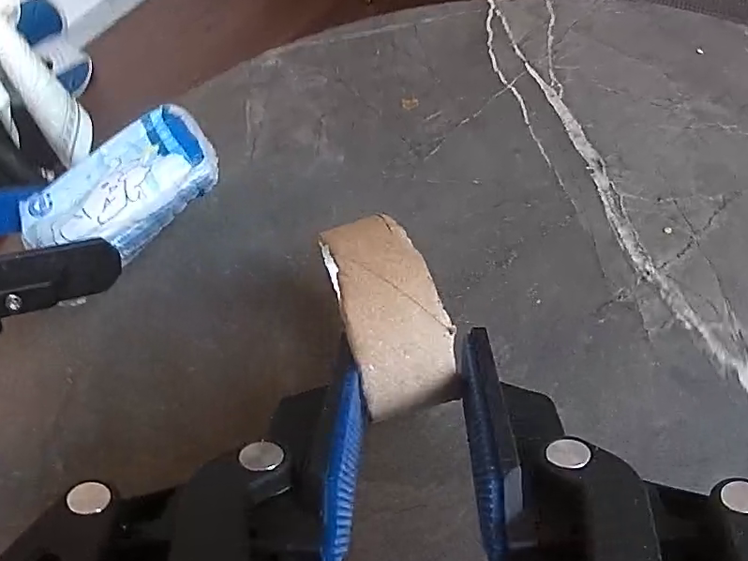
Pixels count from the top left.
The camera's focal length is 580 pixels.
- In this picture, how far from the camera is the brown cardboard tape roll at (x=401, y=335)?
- 11.2 cm
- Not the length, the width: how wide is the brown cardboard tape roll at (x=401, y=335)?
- 2.0 cm
